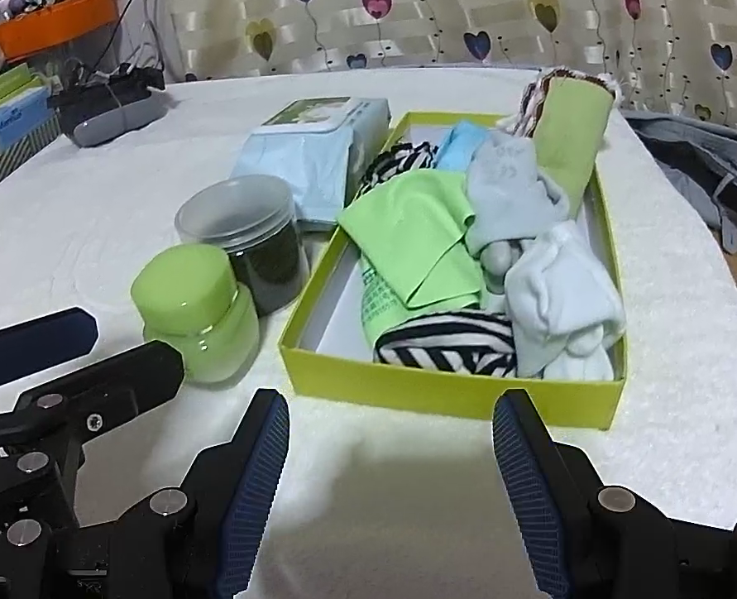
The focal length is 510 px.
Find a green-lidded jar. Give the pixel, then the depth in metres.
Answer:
[196, 310], 0.222 metres

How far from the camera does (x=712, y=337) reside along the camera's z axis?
23.3 centimetres

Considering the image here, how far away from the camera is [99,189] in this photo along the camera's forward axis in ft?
1.522

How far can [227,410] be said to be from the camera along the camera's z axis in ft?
0.791

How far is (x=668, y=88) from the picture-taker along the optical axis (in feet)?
2.504

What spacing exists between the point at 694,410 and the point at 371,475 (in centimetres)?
15.3

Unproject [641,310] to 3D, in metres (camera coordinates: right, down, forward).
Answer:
(0.152, 0.008, 0.257)

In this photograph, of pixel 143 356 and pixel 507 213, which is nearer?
pixel 143 356

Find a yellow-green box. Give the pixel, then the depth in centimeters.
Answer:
(448,381), 20.5 centimeters

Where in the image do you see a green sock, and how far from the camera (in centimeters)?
(411, 244), 26.0 centimeters

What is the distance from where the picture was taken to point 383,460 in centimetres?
21.2

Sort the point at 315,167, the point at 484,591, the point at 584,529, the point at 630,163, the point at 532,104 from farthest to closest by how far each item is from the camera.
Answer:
the point at 630,163 → the point at 315,167 → the point at 532,104 → the point at 484,591 → the point at 584,529

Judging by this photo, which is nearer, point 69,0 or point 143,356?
point 143,356

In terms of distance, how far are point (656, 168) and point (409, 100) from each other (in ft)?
0.904

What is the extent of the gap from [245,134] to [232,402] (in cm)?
35.7

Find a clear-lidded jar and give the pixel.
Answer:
[246, 236]

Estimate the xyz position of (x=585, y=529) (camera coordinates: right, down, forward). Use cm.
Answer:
(3.5, 3.9, 7.3)

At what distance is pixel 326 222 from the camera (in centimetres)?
30.9

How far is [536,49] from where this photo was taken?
29.56 inches

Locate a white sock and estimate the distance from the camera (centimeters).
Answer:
(564, 289), 18.3 centimeters

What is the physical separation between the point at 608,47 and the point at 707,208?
329 millimetres

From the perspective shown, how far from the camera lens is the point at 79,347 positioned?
175mm
